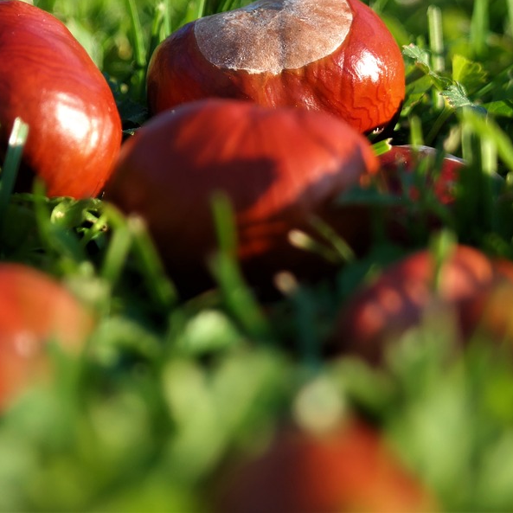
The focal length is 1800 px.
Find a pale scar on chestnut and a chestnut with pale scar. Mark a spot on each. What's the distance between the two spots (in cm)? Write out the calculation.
Pale scar on chestnut: at (277, 31), depth ≈ 22.7 cm
Chestnut with pale scar: at (285, 58), depth ≈ 22.5 cm
Offset across the image ≈ 0.4 cm
Depth offset = 22.7 − 22.5 = 0.2 cm
Total distance = √(offset across the image² + depth offset²) = √(0.4² + 0.2²) = 0.4 cm
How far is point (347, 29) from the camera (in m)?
0.227
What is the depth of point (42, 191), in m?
0.208
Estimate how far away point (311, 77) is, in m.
0.224
